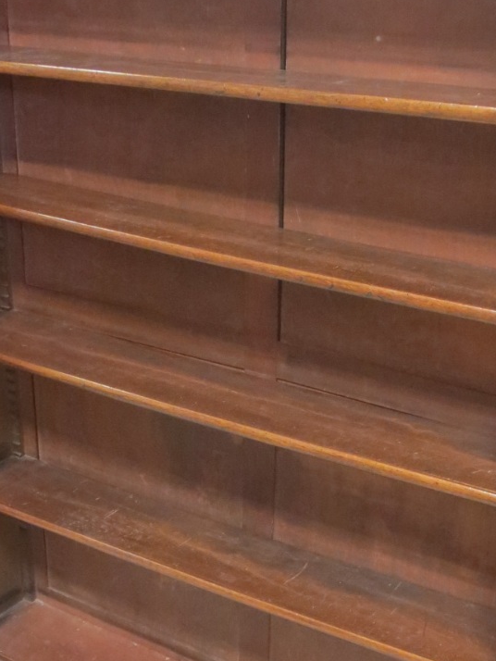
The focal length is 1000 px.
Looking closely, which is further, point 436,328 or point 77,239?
point 77,239

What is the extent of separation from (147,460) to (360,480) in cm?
47

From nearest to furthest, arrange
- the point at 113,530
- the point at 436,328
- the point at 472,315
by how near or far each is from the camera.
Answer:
1. the point at 472,315
2. the point at 436,328
3. the point at 113,530

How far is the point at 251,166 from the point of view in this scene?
164 centimetres

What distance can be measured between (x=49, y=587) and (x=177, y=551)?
582mm

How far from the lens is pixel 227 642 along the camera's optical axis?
1.99 m

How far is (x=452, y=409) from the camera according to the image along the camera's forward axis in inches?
61.4

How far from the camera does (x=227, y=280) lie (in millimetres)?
1735

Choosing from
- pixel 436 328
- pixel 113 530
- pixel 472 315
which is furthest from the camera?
pixel 113 530

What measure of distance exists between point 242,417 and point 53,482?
0.61 metres

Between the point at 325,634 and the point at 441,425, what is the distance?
55cm

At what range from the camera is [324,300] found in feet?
5.39

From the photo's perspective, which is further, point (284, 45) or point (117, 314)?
point (117, 314)

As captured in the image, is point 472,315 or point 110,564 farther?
point 110,564

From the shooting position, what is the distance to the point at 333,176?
1567 mm

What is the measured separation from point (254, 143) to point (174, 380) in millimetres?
424

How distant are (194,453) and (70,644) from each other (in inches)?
22.1

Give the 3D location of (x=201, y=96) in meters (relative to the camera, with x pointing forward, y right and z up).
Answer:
(1.66, -0.08, 0.38)

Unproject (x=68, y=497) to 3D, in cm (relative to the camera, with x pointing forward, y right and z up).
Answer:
(198, -36, -33)

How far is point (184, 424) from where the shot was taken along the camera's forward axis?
1.89m

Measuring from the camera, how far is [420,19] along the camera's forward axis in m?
1.42

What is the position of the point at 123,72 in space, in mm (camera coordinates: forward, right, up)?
(1506, -183, 379)

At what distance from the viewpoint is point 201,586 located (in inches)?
67.2
